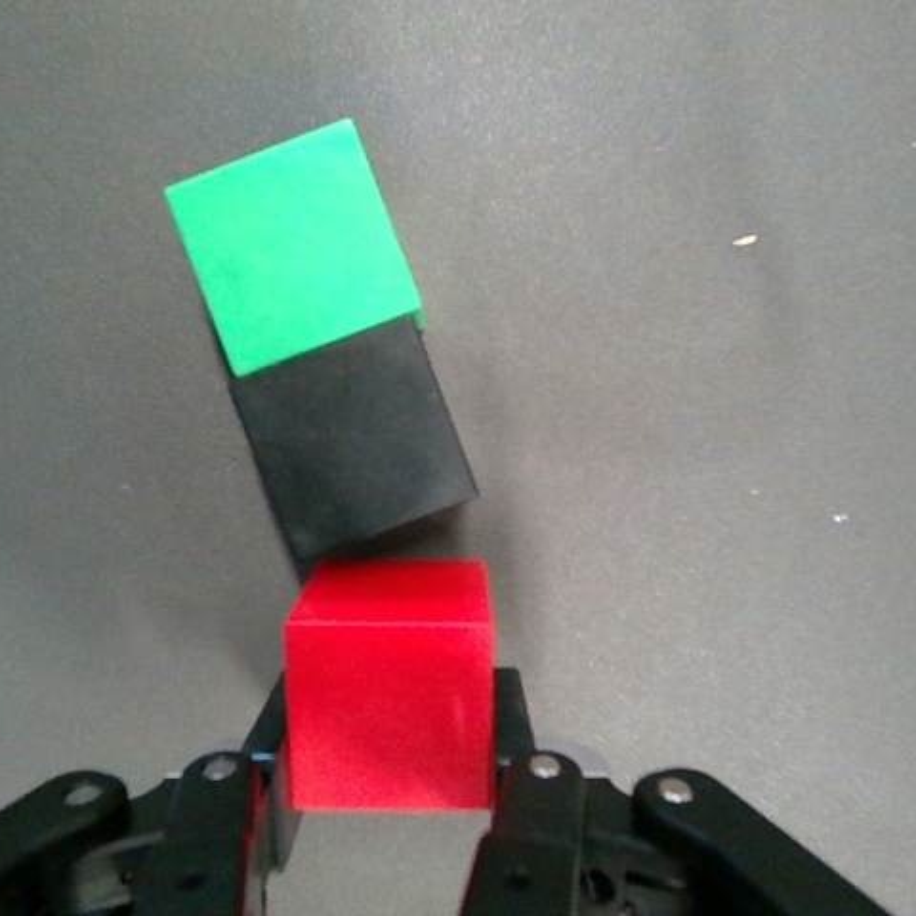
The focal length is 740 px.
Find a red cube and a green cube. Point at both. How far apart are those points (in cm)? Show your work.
Red cube: at (392, 638), depth ≈ 12.7 cm
Green cube: at (289, 239), depth ≈ 12.8 cm
Offset in the image plane ≈ 7.1 cm
Depth offset = 12.8 - 12.7 = 0.1 cm
Total distance = √(offset in the image plane² + depth offset²) = √(7.1² + 0.1²) = 7.1 cm
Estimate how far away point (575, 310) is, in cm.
16.6
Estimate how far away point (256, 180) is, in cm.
12.8
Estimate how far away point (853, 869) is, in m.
0.177
